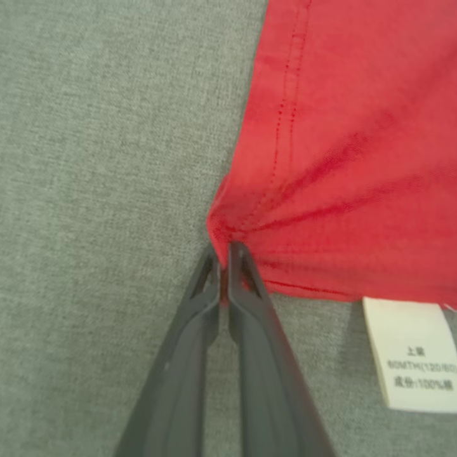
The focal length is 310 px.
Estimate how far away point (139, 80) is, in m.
0.106
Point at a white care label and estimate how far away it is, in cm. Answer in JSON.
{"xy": [420, 373], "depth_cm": 8.6}
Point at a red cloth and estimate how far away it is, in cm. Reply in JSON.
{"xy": [426, 183], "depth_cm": 10.9}
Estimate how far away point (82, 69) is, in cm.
10.5
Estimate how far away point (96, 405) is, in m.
0.085
